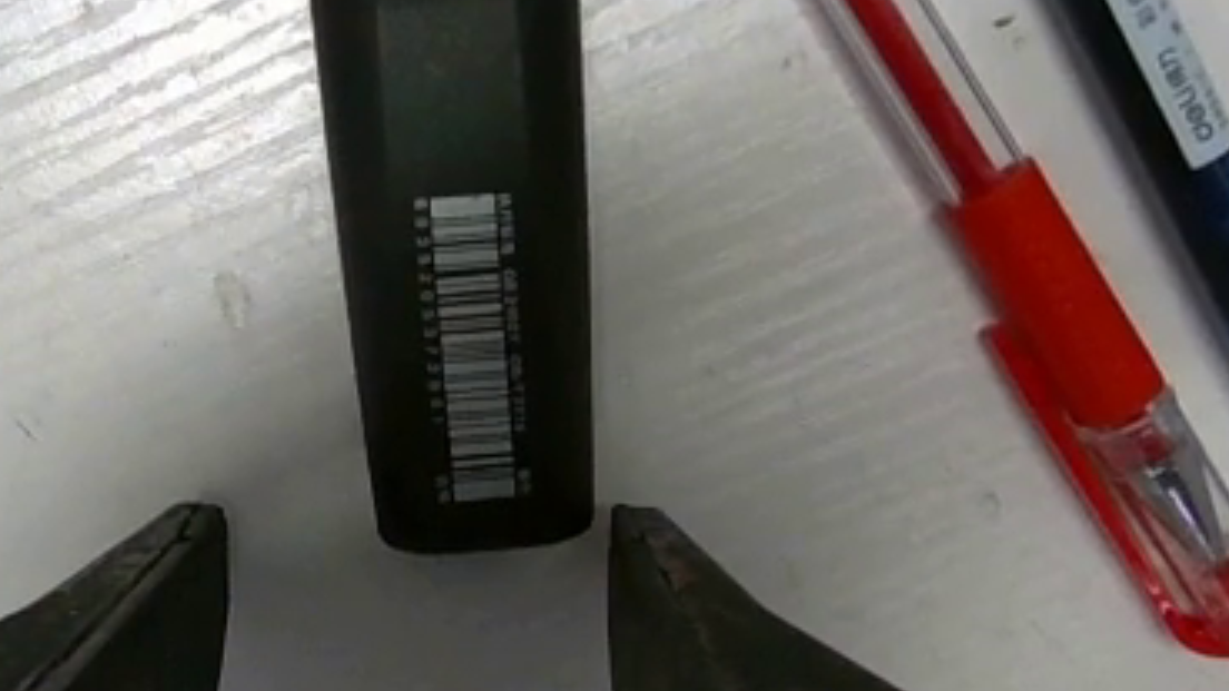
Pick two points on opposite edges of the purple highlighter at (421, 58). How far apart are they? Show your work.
Real size ≈ 2.6 cm
Edge pixels: (320, 65), (580, 48)
Size in the image = √((580 - 320)² + (65 - 48)²) = 261 px
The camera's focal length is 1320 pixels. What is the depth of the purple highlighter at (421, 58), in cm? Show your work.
Depth = focal length · real size / size in the image = 1320 · 2.6 / 261 = 13.1 cm
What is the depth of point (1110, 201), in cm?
14.4
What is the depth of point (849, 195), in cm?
14.5
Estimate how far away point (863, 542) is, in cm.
15.2
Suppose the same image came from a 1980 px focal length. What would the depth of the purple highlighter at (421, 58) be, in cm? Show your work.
Depth = focal length · real size / size in the image = 1980 · 2.6 / 261 = 19.7 cm
